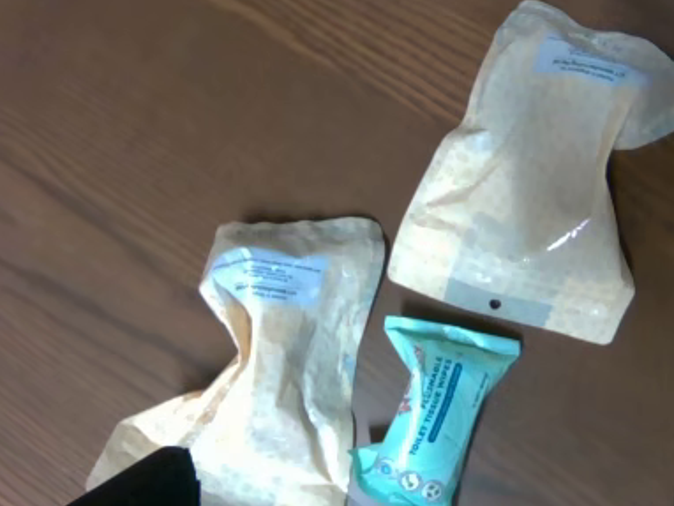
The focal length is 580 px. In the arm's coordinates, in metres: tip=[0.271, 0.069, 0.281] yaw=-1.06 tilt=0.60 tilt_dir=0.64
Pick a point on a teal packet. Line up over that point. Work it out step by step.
Teal packet: at (459, 358)
Where the gripper would land: (437, 394)
Offset right in the image ≈ 0.013 m
Offset up in the image ≈ 0.021 m
Image right, in the arm's axes = (cos(yaw), sin(yaw)) = (cos(-1.06), sin(-1.06)) = (0.489, -0.872)
Image up, in the arm's axes = (-sin(yaw), cos(yaw)) = (0.872, 0.489)
Move = offset right × image right + offset up × image up = 0.013 × (0.489, -0.872) + 0.021 × (0.872, 0.489) = (0.025, -0.001) m
Goal = tip + move = (0.271, 0.069) + (0.025, -0.001) = (0.296, 0.068) m
Length of the move = √(0.025² + (-0.001)²) = 0.025 m
Lined up before moving (within 0.02 m)? 0.025 ≥ 0.02, so no
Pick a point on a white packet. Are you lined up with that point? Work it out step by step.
White packet: at (507, 251)
Where the gripper would land: (437, 394)
Offset right in the image ≈ 0.043 m
Offset up in the image ≈ 0.088 m
Image right, in the arm's axes = (cos(yaw), sin(yaw)) = (cos(-1.06), sin(-1.06)) = (0.489, -0.872)
Image up, in the arm's axes = (-sin(yaw), cos(yaw)) = (0.872, 0.489)
Move = offset right × image right + offset up × image up = 0.043 × (0.489, -0.872) + 0.088 × (0.872, 0.489) = (0.098, 0.006) m
Goal = tip + move = (0.271, 0.069) + (0.098, 0.006) = (0.369, 0.075) m
Length of the move = √(0.098² + 0.006²) = 0.098 m
Lined up (within 0.02 m)? 0.098 ≥ 0.02, so no
